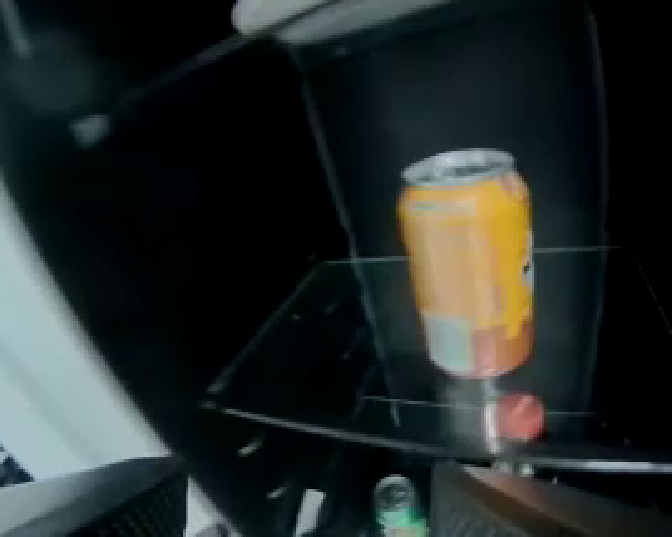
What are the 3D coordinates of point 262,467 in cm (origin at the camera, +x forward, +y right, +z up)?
(32.9, -6.9, -18.9)

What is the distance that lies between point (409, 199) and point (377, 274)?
0.772 ft

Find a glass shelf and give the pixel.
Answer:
(264, 385)

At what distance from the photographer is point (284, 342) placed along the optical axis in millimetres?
347

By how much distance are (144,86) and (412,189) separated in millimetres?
191

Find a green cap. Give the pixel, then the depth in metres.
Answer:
(399, 513), 0.438 metres

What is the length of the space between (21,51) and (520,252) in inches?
11.56

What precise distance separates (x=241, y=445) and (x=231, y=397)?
2.40 inches

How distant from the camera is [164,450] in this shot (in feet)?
0.797

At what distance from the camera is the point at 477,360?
0.202 m

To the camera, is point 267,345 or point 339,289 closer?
point 267,345

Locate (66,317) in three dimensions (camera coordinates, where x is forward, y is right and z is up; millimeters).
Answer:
(195, -161, -29)

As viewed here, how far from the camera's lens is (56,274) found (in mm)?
187

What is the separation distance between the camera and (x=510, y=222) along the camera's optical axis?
176mm

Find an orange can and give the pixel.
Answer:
[467,267]

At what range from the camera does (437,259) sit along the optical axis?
7.28 inches

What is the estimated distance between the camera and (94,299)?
206 mm

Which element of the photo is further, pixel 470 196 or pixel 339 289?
pixel 339 289

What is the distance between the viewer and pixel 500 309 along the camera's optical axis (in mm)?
191

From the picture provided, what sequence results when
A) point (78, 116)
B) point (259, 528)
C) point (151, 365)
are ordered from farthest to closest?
1. point (259, 528)
2. point (151, 365)
3. point (78, 116)

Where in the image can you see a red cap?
[522,417]
